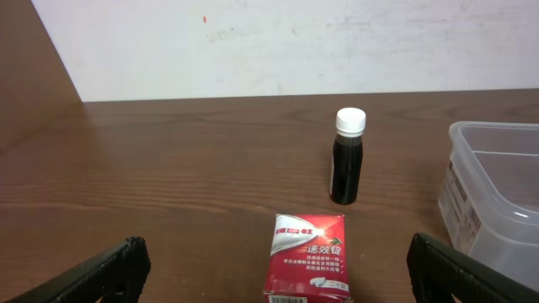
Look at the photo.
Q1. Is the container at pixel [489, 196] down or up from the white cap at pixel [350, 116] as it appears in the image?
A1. Down

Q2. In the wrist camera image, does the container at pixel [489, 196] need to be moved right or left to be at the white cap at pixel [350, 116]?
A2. Left

